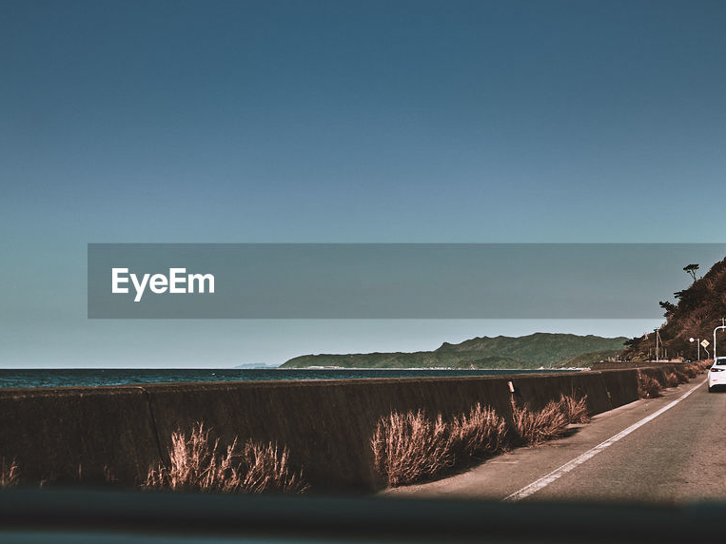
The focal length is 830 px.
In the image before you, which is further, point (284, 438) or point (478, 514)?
point (284, 438)

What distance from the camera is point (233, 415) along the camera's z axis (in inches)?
307

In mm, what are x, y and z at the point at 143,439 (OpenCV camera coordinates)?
(-1761, 1351, 6473)

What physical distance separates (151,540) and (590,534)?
143 centimetres

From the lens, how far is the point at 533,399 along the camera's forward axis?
17.4 metres

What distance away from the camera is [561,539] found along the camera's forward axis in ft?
8.90

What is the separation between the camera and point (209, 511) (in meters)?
2.95

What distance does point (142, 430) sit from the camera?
649cm

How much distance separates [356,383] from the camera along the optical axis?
1038 cm

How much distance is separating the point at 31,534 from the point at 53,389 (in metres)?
3.68

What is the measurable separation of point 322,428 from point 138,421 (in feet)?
9.84

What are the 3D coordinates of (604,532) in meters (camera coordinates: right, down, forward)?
(0.80, 0.88, 2.88)

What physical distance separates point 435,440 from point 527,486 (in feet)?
6.13

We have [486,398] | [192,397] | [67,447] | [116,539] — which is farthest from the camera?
[486,398]

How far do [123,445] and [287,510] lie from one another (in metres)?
3.53

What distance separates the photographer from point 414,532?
2.78m

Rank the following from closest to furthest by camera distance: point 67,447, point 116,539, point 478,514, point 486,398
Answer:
point 116,539, point 478,514, point 67,447, point 486,398

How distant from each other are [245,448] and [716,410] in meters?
20.0

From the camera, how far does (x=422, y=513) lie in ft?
10.3

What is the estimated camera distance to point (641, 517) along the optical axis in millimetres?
3194

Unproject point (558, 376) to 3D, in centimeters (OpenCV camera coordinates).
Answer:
(472, 257, 2089)

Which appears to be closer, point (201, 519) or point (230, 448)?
point (201, 519)

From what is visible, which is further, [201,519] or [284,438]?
[284,438]
